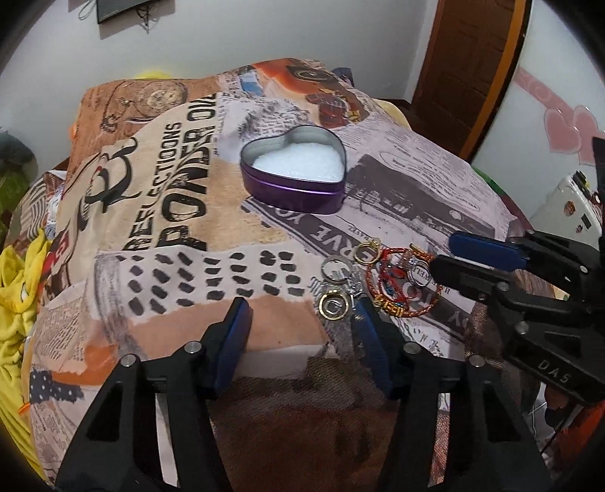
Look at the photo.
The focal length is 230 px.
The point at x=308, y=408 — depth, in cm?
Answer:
9cm
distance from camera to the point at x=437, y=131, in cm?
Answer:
159cm
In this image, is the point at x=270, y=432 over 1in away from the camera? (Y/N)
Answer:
Y
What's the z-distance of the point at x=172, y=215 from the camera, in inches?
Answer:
7in
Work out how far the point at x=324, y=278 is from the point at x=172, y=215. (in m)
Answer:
0.13m
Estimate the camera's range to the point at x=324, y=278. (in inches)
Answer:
6in
